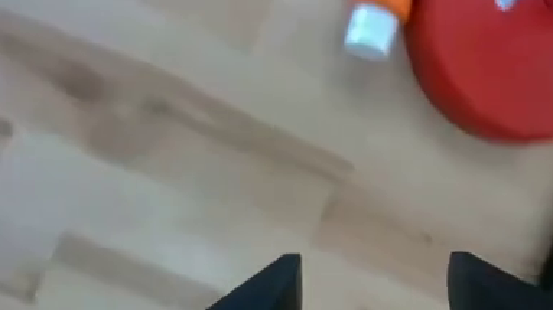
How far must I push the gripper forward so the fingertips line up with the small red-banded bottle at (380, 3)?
Around 18.0 centimeters forward.

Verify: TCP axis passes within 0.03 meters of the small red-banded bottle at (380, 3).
No

